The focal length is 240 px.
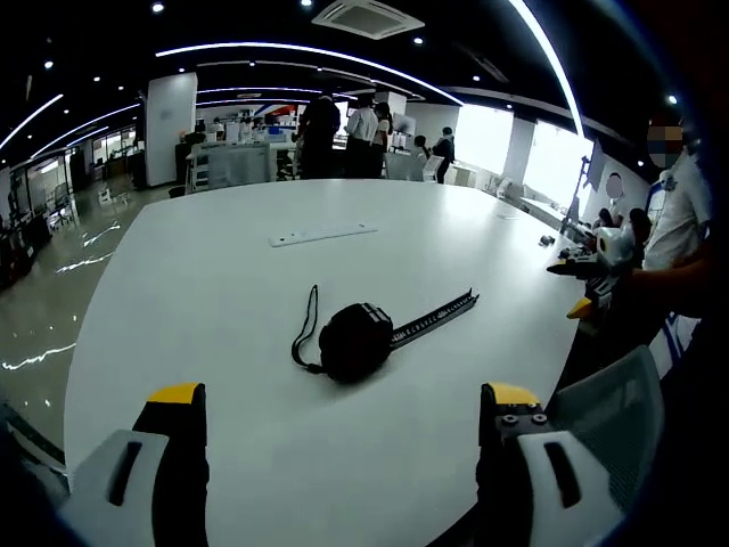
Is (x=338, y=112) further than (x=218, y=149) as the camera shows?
Yes

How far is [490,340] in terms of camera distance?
35.1 centimetres

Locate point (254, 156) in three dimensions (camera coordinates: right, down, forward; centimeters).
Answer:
(-65.8, -80.4, 139.1)

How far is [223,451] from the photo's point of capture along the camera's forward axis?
16.9 centimetres

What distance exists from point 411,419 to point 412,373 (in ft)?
0.225

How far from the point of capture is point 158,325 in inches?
10.93

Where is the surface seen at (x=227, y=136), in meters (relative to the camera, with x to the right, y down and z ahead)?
(-2.623, -2.932, 3.941)

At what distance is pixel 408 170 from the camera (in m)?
1.653

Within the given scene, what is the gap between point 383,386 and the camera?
0.269 meters

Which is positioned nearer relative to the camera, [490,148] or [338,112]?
[338,112]

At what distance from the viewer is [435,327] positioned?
36.2cm

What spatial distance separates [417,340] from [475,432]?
6.43 inches

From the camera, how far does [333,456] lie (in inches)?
7.49

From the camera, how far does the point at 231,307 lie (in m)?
0.342

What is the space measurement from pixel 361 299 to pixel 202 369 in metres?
0.271

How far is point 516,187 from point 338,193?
4.950 metres

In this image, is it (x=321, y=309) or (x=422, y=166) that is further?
(x=422, y=166)
